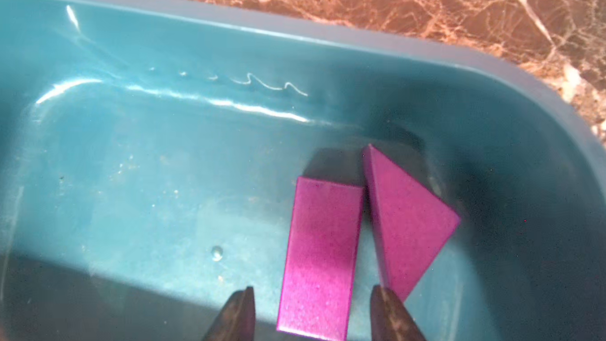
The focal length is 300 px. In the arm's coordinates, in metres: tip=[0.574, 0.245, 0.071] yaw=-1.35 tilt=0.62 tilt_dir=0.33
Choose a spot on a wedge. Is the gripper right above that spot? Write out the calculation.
Wedge: at (407, 222)
Spot straight below the gripper: (313, 287)
Offset right in the picture ≈ 0.034 m
Offset up in the picture ≈ 0.024 m
Picture right, in the arm's axes = (cos(yaw), sin(yaw)) = (cos(-1.35), sin(-1.35)) = (0.219, -0.976)
Picture up, in the arm's axes = (-sin(yaw), cos(yaw)) = (0.976, 0.219)
Move = offset right × picture right + offset up × picture up = 0.034 × (0.219, -0.976) + 0.024 × (0.976, 0.219) = (0.031, -0.028) m
New position = tip + move = (0.574, 0.245) + (0.031, -0.028) = (0.605, 0.217) m
Distance to move = √(0.031² + (-0.028)²) = 0.042 m
Lined up (within 0.02 m)? 0.042 ≥ 0.02, so no
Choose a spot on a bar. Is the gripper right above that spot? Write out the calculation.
Bar: at (319, 259)
Spot straight below the gripper: (313, 287)
Offset right in the picture ≈ 0.002 m
Offset up in the picture ≈ 0.010 m
Picture right, in the arm's axes = (cos(yaw), sin(yaw)) = (cos(-1.35), sin(-1.35)) = (0.219, -0.976)
Picture up, in the arm's axes = (-sin(yaw), cos(yaw)) = (0.976, 0.219)
Move = offset right × picture right + offset up × picture up = 0.002 × (0.219, -0.976) + 0.010 × (0.976, 0.219) = (0.010, 0.000) m
New position = tip + move = (0.574, 0.245) + (0.010, 0.000) = (0.584, 0.245) m
Distance to move = √(0.010² + 0.000²) = 0.010 m
Lined up (within 0.02 m)? 0.010 < 0.02, so yes
